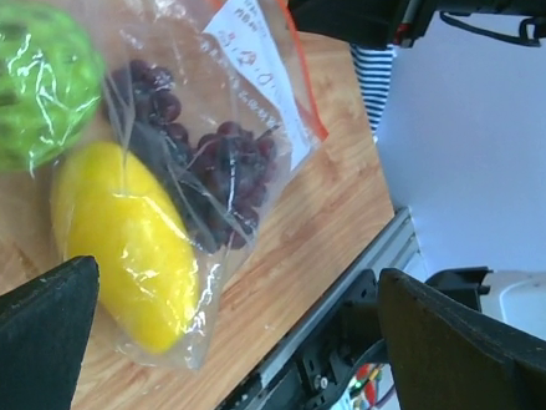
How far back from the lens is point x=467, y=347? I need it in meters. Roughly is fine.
0.09 meters.

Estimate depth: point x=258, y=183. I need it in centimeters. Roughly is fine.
31 centimeters.

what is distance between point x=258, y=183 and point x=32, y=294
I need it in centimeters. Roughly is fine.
21 centimeters.

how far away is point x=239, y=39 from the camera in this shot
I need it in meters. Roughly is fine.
0.30 meters.

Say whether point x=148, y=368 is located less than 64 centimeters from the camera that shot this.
Yes.

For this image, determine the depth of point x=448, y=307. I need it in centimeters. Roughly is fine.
11 centimeters.

